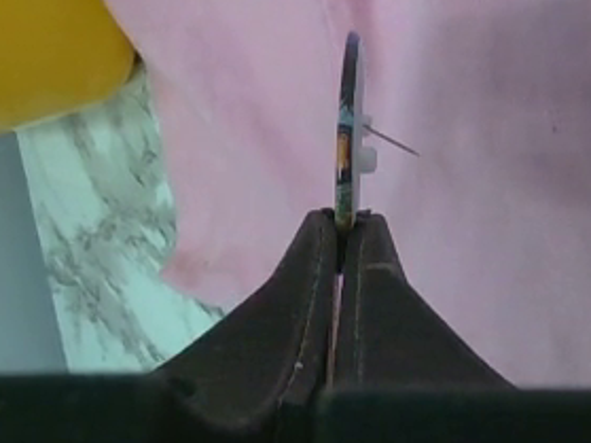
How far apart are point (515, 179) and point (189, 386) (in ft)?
0.40

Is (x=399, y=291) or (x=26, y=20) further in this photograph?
(x=26, y=20)

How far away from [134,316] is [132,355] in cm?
2.9

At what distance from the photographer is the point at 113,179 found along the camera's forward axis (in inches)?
16.44

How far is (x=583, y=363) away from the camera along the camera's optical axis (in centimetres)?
17.8

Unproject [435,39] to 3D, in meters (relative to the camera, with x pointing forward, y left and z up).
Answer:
(0.191, -0.033, 0.043)

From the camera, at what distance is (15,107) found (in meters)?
0.32

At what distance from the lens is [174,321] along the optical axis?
0.39 meters

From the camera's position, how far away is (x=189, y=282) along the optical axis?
1.177 ft

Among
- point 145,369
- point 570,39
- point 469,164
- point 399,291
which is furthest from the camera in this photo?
point 145,369

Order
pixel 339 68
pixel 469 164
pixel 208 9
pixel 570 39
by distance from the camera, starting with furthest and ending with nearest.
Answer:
1. pixel 208 9
2. pixel 339 68
3. pixel 469 164
4. pixel 570 39

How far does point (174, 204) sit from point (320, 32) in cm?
14.7

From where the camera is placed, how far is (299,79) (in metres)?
0.25

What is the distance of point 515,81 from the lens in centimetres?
17.3

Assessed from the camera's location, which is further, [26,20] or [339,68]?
[26,20]

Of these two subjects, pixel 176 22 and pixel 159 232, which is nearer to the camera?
pixel 176 22

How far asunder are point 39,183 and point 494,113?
413 millimetres

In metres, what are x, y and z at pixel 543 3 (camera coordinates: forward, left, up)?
(0.160, -0.050, 0.044)

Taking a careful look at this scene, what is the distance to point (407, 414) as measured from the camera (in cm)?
3.4

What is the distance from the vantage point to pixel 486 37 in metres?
0.18

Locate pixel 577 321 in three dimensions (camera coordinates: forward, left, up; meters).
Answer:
(0.175, -0.060, -0.021)
